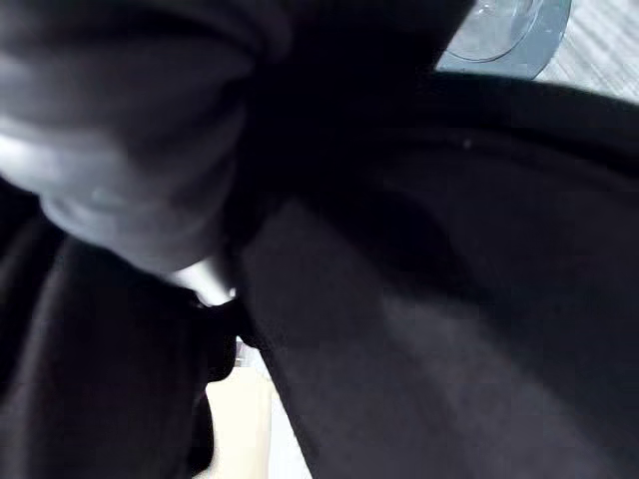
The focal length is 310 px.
camera depth of point x=332, y=398:
9.5 cm.
estimated depth of point x=127, y=240:
7.3 cm.
depth of point x=405, y=401:
9.4 cm.
point x=87, y=421 depth estimate:
8.3 cm.
point x=147, y=440 minus point x=620, y=387 depth:
2.1 cm.
distance camera to point x=36, y=377:
8.0 cm.
